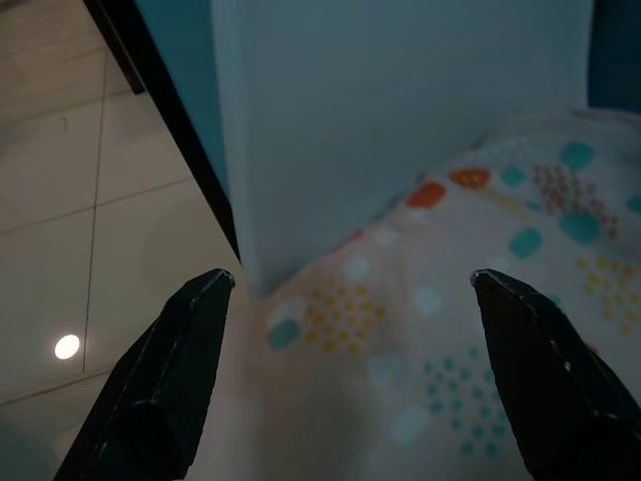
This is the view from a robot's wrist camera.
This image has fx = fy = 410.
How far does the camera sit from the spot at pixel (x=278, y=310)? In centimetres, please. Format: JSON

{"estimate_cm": 29.6}

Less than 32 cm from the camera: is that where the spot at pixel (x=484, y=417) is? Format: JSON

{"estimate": true}

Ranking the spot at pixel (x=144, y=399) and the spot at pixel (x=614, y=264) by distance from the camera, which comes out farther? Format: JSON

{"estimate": "spot at pixel (x=614, y=264)"}

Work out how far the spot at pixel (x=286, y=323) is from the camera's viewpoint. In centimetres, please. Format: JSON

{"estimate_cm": 28.4}

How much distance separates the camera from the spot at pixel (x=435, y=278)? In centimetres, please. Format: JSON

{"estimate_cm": 28.0}

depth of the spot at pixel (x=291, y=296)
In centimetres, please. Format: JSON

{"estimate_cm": 30.3}

